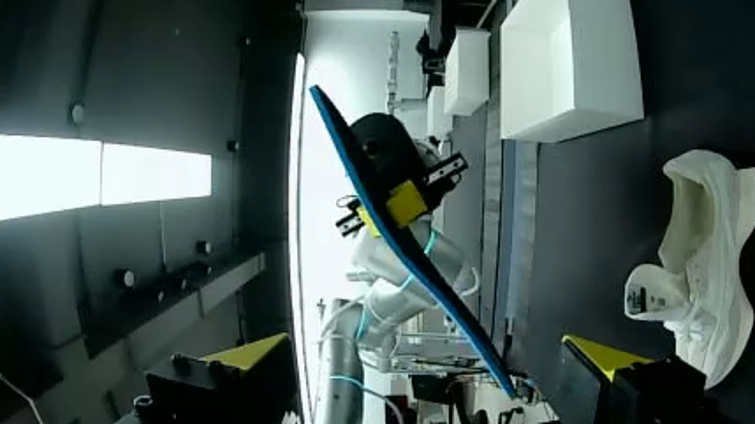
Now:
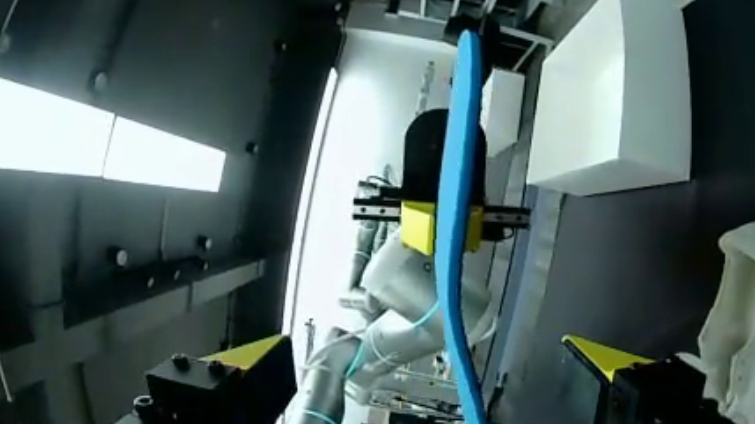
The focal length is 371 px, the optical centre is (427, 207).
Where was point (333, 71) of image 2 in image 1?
[300, 56]
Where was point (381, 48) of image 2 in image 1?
[343, 26]
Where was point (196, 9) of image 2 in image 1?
[156, 23]
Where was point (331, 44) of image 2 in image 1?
[294, 31]
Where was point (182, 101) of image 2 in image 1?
[158, 114]
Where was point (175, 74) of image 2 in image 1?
[147, 90]
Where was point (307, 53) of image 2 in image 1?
[271, 44]
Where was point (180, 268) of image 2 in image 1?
[185, 277]
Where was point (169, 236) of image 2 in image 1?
[170, 248]
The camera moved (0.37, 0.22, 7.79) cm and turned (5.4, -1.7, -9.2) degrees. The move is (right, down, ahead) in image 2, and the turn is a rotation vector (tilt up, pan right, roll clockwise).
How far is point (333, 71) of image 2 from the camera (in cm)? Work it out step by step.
Match in image 1: (300, 56)
Lens distortion: too large to triangulate
Depth ≈ 476.6 cm
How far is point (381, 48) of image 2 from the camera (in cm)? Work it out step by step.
Match in image 1: (343, 26)
Lens distortion: too large to triangulate
Depth ≈ 493.4 cm
